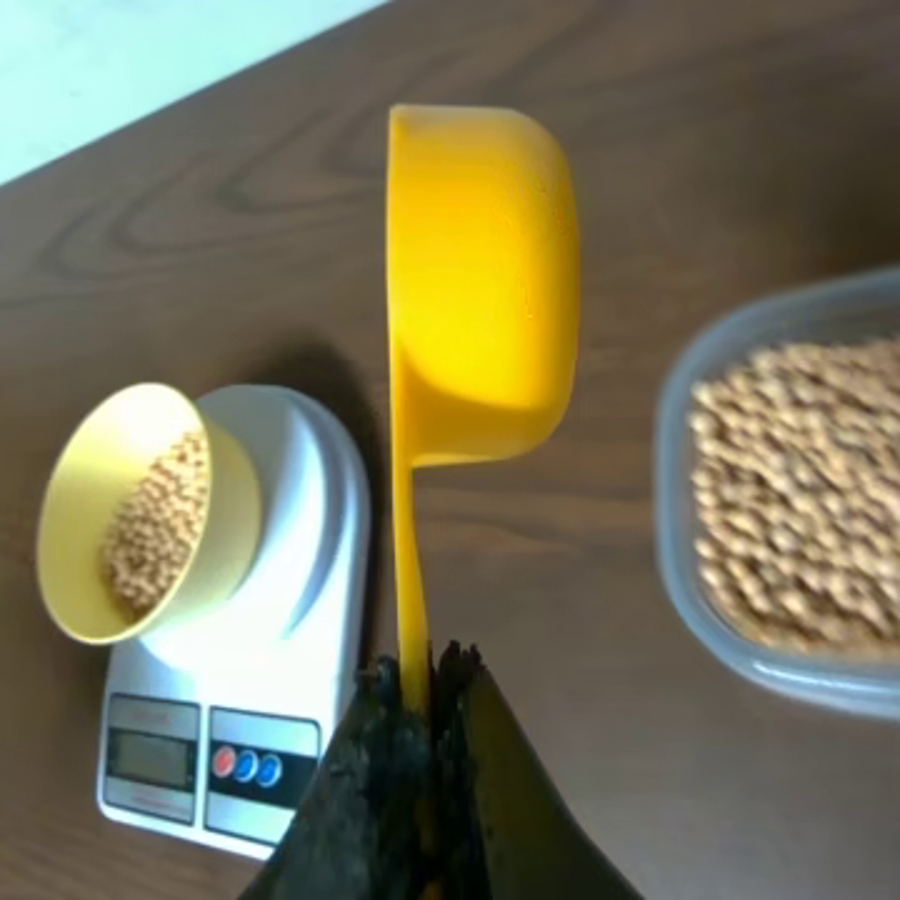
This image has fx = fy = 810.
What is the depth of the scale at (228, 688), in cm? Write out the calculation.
Physical span: about 21.5 cm
Opposite edges: (176, 835), (323, 407)
Span in the image = sqrt((323 - 176)^2 + (835 - 407)^2) = 453 px
Distance from the camera = focal length * physical span / span in the image = 810 * 21.5 / 453 = 38.4 cm
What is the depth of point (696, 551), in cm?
23.8
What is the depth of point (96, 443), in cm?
39.7
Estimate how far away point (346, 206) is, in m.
0.467
